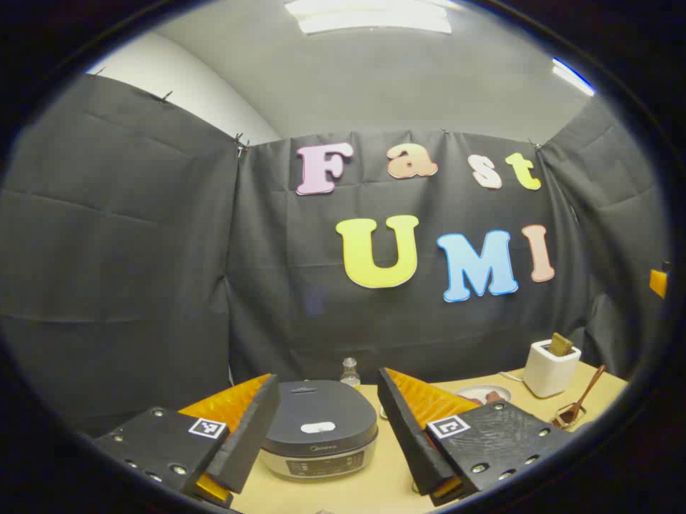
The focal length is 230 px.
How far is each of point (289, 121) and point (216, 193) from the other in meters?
2.220

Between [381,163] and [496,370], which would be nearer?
[496,370]

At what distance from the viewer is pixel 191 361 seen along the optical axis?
67.3 centimetres

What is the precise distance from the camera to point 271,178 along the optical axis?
111.1 cm

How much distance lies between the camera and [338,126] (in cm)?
255.3

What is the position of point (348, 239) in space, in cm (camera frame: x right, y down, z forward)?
(2.3, -8.4, 96.2)

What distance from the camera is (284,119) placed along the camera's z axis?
95.32 inches

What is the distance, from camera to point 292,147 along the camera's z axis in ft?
3.793

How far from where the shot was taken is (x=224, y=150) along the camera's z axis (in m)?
1.076

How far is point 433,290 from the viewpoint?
882 mm

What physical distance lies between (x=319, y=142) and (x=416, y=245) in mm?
845

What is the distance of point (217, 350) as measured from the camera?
820mm

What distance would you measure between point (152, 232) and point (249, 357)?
0.755 m

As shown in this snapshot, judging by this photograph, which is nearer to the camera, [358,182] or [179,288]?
[179,288]

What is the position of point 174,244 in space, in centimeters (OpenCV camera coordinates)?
(-68.1, -6.1, 73.9)

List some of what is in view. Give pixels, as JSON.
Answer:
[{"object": "rice cooker", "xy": [319, 436]}]

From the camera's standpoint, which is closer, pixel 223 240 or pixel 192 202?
pixel 192 202

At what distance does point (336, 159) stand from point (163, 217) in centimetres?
88.3
